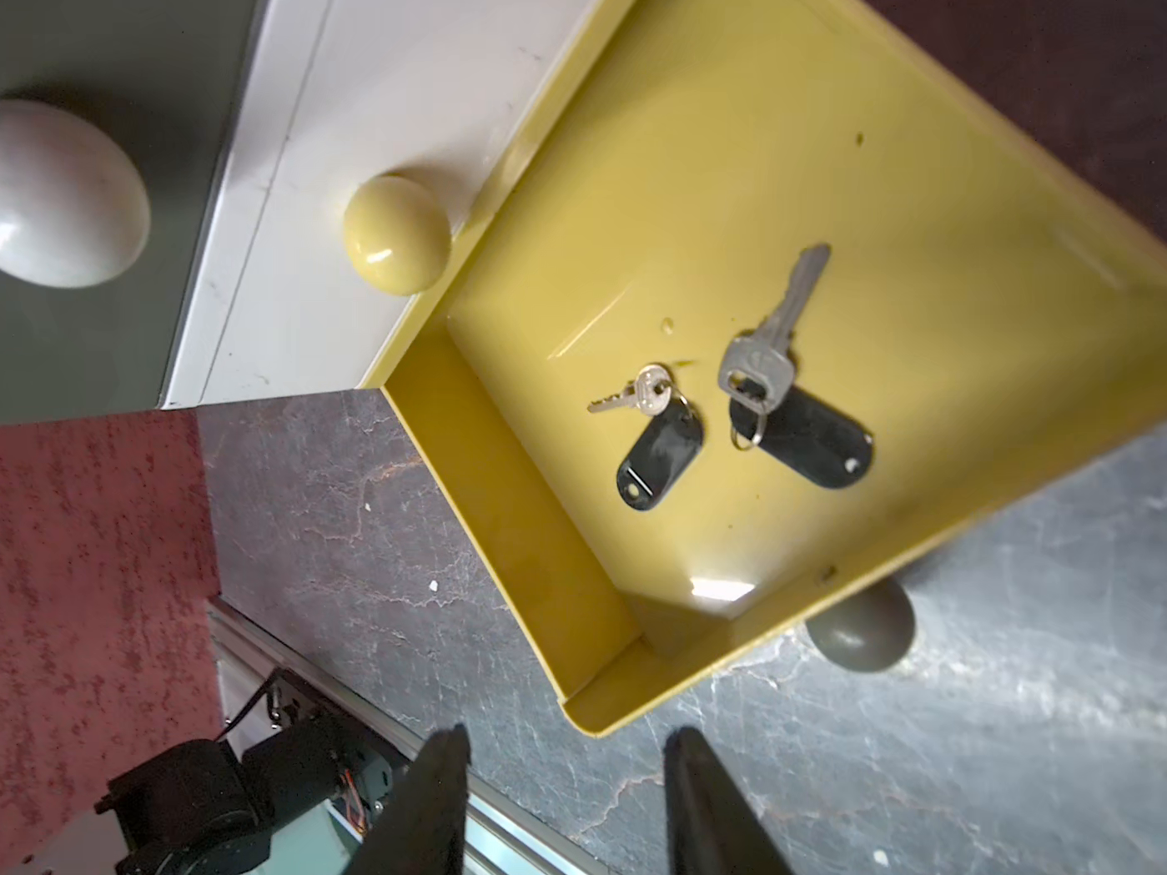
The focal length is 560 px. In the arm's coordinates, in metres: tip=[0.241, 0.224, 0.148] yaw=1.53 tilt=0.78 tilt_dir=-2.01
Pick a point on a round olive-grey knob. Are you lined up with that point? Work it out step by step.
Round olive-grey knob: at (860, 640)
Going straight down, the gripper lands at: (825, 545)
Error right in the picture: about 0.021 m
Error up in the picture: about -0.010 m
Picture right, in the arm's axes = (cos(yaw), sin(yaw)) = (cos(1.53), sin(1.53)) = (0.041, 0.999)
Picture up, in the arm's axes = (-sin(yaw), cos(yaw)) = (-0.999, 0.041)
Move = error right * picture right + error up * picture up = 0.021 * (0.041, 0.999) + (-0.010) * (-0.999, 0.041) = (0.011, 0.021) m
Target = tip + move = (0.241, 0.224) + (0.011, 0.021) = (0.252, 0.245) m
Distance to move = sqrt(0.011^2 + 0.021^2) = 0.024 m
Lined up (within 0.02 m)? 0.024 >= 0.02, so no
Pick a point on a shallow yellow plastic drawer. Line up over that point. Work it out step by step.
Shallow yellow plastic drawer: at (893, 214)
Going straight down, the gripper lands at: (825, 545)
Error right in the picture: about 0.012 m
Error up in the picture: about 0.100 m
Picture right, in the arm's axes = (cos(yaw), sin(yaw)) = (cos(1.53), sin(1.53)) = (0.041, 0.999)
Picture up, in the arm's axes = (-sin(yaw), cos(yaw)) = (-0.999, 0.041)
Move = error right * picture right + error up * picture up = 0.012 * (0.041, 0.999) + 0.100 * (-0.999, 0.041) = (-0.099, 0.016) m
Target = tip + move = (0.241, 0.224) + (-0.099, 0.016) = (0.142, 0.240) m
Distance to move = sqrt((-0.099)^2 + 0.016^2) = 0.100 m
Lined up already (within 0.02 m)? 0.100 >= 0.02, so no
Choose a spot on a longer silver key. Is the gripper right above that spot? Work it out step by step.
Longer silver key: at (762, 362)
Going straight down, the gripper lands at: (825, 545)
Error right in the picture: about -0.023 m
Error up in the picture: about 0.058 m
Picture right, in the arm's axes = (cos(yaw), sin(yaw)) = (cos(1.53), sin(1.53)) = (0.041, 0.999)
Picture up, in the arm's axes = (-sin(yaw), cos(yaw)) = (-0.999, 0.041)
Move = error right * picture right + error up * picture up = -0.023 * (0.041, 0.999) + 0.058 * (-0.999, 0.041) = (-0.059, -0.021) m
Target = tip + move = (0.241, 0.224) + (-0.059, -0.021) = (0.182, 0.203) m
Distance to move = sqrt((-0.059)^2 + (-0.021)^2) = 0.063 m
Lined up (within 0.02 m)? 0.063 >= 0.02, so no
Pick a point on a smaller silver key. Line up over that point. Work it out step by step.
Smaller silver key: at (654, 392)
Going straight down, the gripper lands at: (825, 545)
Error right in the picture: about -0.067 m
Error up in the picture: about 0.045 m
Picture right, in the arm's axes = (cos(yaw), sin(yaw)) = (cos(1.53), sin(1.53)) = (0.041, 0.999)
Picture up, in the arm's axes = (-sin(yaw), cos(yaw)) = (-0.999, 0.041)
Move = error right * picture right + error up * picture up = -0.067 * (0.041, 0.999) + 0.045 * (-0.999, 0.041) = (-0.048, -0.065) m
Target = tip + move = (0.241, 0.224) + (-0.048, -0.065) = (0.193, 0.159) m
Distance to move = sqrt((-0.048)^2 + (-0.065)^2) = 0.081 m
Lined up already (within 0.02 m)? 0.081 >= 0.02, so no
